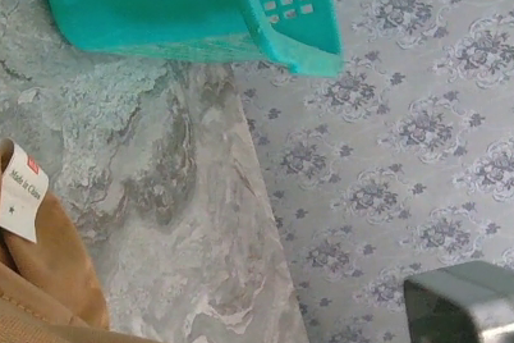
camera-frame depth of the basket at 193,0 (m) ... 0.197
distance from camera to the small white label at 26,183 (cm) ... 18.5
